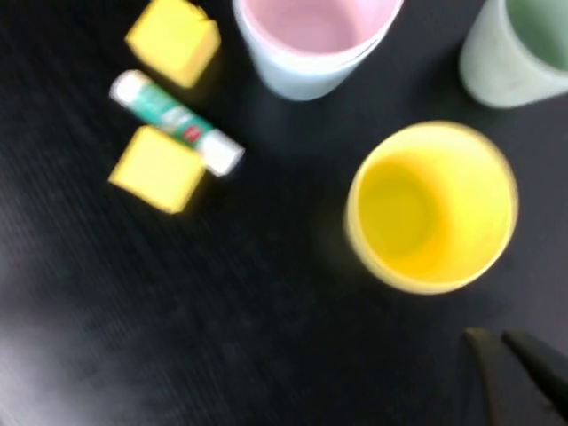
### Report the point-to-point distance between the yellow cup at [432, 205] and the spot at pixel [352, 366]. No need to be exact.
12 cm.

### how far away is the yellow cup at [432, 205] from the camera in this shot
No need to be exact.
34 cm.

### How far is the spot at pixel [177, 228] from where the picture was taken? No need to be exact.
34 cm.

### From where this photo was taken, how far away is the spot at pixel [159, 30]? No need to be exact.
31 cm.

